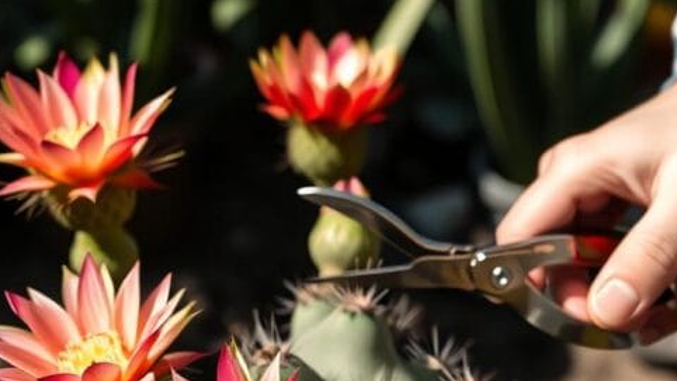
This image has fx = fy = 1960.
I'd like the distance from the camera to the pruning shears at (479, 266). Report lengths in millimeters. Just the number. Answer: 767
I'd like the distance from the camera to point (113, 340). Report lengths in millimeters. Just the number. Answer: 650
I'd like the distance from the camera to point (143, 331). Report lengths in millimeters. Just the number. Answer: 644
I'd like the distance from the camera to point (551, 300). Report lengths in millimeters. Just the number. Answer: 796
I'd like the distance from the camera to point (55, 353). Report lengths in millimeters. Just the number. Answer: 650
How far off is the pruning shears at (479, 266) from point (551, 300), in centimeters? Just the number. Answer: 4.2
